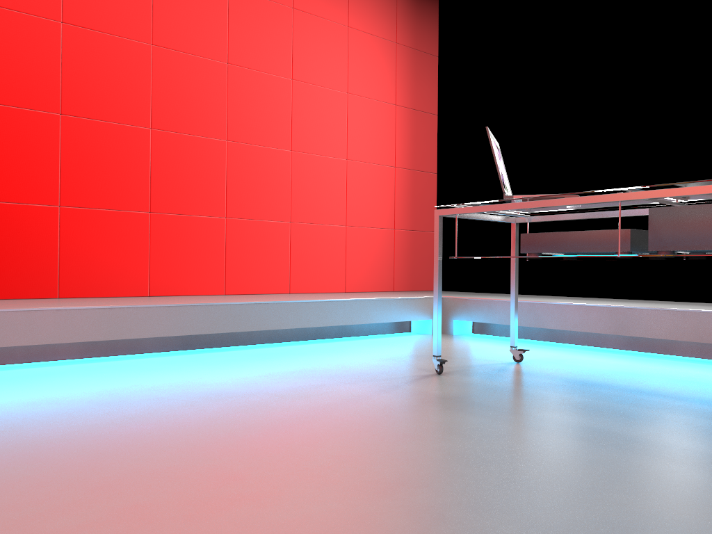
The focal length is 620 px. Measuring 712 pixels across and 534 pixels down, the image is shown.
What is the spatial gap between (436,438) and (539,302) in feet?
7.18

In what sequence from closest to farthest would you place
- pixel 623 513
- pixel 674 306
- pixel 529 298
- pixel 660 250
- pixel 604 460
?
1. pixel 623 513
2. pixel 604 460
3. pixel 660 250
4. pixel 674 306
5. pixel 529 298

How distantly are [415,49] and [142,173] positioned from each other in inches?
102

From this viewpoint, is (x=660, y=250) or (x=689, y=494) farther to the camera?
(x=660, y=250)

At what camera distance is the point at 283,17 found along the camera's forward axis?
426cm

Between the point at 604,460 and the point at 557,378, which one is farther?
the point at 557,378

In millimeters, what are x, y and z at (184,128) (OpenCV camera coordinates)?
(-1057, -851, 3804)

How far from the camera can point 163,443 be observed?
1486 millimetres

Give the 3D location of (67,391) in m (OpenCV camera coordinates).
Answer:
(-0.98, 0.42, 2.09)

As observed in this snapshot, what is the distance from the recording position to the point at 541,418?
1780 millimetres

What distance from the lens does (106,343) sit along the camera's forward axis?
2924mm

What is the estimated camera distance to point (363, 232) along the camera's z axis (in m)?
4.74

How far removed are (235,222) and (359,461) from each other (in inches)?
113

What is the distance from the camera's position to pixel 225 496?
1.15m

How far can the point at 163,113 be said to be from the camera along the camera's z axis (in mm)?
3714

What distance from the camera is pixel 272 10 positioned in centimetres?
420

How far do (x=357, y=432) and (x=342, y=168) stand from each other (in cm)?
322

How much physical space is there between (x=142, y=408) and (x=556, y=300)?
2643mm

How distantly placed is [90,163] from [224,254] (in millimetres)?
968

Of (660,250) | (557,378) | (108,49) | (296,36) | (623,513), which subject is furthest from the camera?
(296,36)

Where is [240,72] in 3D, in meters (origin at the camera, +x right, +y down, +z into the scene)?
(-0.76, -1.28, 4.05)

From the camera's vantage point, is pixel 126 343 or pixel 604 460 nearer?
pixel 604 460

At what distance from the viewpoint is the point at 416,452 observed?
1.44 meters
